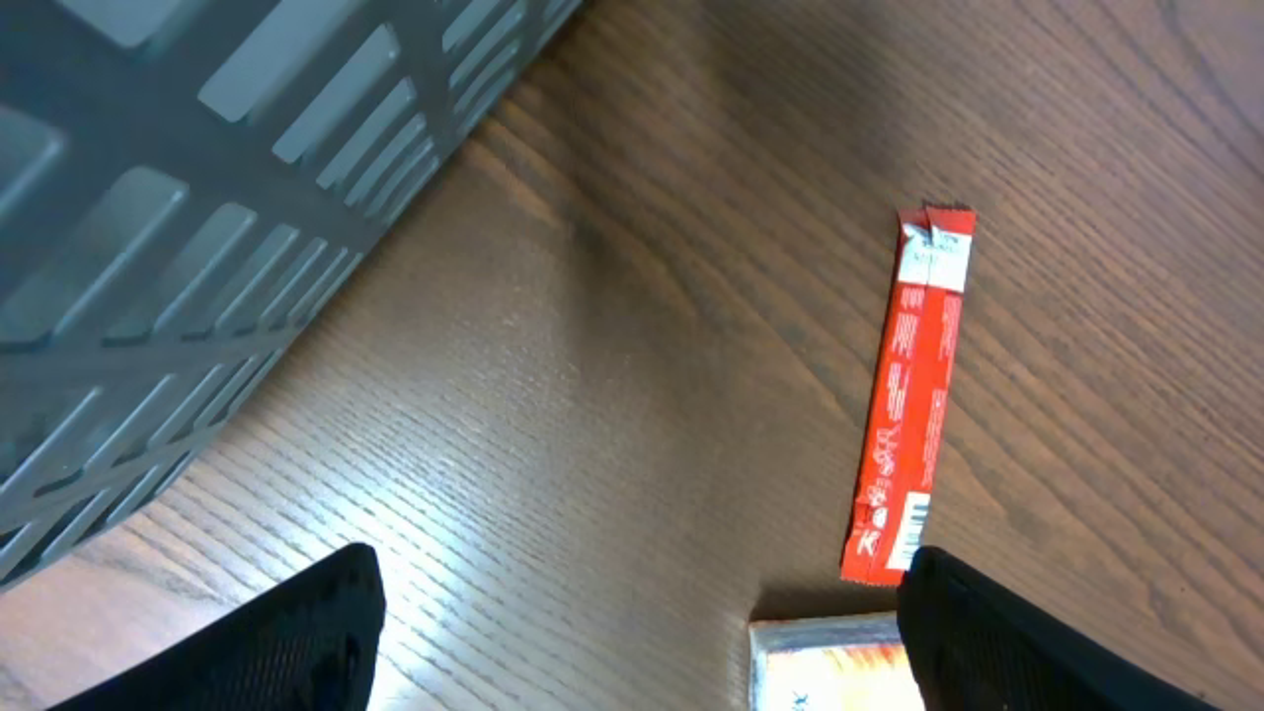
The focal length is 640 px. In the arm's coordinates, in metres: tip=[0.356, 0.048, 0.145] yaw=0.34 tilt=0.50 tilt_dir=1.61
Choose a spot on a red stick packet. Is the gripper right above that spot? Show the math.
Red stick packet: at (937, 228)
Spot straight below the gripper: (568, 449)
Gap right in the picture: about 0.150 m
Gap up in the picture: about 0.090 m
Picture right, in the arm's axes = (cos(yaw), sin(yaw)) = (cos(0.34), sin(0.34)) = (0.943, 0.333)
Picture up, in the arm's axes = (-sin(yaw), cos(yaw)) = (-0.333, 0.943)
Move = gap right * picture right + gap up * picture up = 0.150 * (0.943, 0.333) + 0.090 * (-0.333, 0.943) = (0.111, 0.135) m
Goal = tip + move = (0.356, 0.048) + (0.111, 0.135) = (0.467, 0.183) m
Length of the move = sqrt(0.111^2 + 0.135^2) = 0.175 m
Lined up (within 0.02 m)? 0.175 >= 0.02, so no
